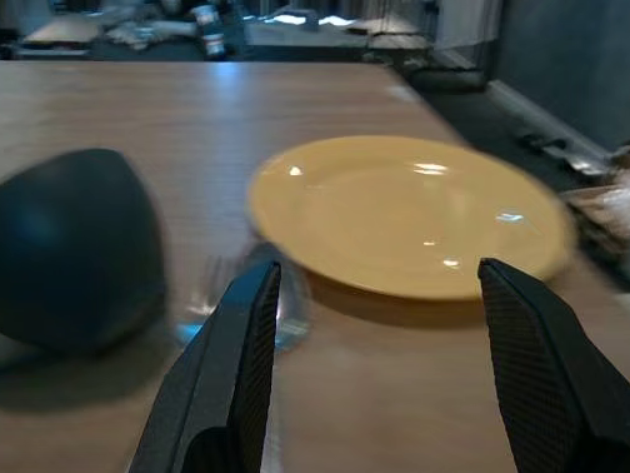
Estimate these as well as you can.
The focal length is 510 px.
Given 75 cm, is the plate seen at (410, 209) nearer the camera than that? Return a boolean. True
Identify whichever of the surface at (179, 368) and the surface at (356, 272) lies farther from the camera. surface at (356, 272)
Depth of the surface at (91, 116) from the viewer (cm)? 48.5
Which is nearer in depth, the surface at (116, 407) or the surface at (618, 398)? surface at (618, 398)
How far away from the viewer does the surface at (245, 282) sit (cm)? 9.7
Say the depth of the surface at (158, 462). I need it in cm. 6.6
